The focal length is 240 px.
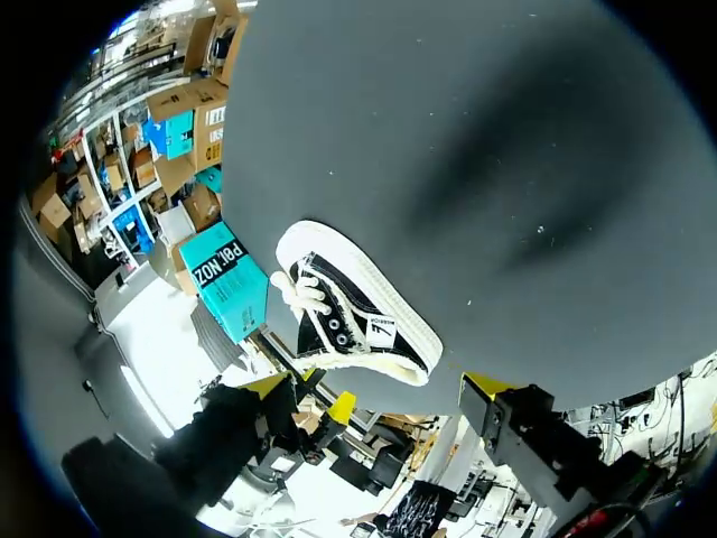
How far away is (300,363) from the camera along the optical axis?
0.241 meters

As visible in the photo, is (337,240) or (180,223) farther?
(180,223)

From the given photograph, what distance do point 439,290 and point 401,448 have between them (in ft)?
8.495

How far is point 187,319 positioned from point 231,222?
3.117 meters

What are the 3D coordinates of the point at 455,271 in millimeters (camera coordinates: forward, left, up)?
(214, -77, 13)

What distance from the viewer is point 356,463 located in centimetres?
249.9

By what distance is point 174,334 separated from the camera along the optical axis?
2381 millimetres

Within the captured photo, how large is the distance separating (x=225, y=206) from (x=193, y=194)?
1.611 m

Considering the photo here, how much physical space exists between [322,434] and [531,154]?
0.339m

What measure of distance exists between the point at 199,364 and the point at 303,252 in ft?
10.975

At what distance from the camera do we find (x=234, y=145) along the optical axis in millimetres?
306

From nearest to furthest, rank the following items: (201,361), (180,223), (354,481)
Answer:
(180,223)
(354,481)
(201,361)

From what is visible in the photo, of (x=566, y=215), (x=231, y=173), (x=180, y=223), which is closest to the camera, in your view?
(x=566, y=215)

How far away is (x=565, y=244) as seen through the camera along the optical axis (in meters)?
0.133

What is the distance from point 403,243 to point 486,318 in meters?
0.115

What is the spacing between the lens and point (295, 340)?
0.683 meters

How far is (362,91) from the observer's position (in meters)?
0.153

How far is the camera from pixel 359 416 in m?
1.386

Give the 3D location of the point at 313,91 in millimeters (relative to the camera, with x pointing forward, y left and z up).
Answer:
(174, 62, 199)

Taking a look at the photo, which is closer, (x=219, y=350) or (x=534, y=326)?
(x=534, y=326)

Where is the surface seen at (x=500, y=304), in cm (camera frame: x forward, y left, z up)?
(20.2, -12.1, -1.8)

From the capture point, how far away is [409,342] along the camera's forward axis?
0.275m
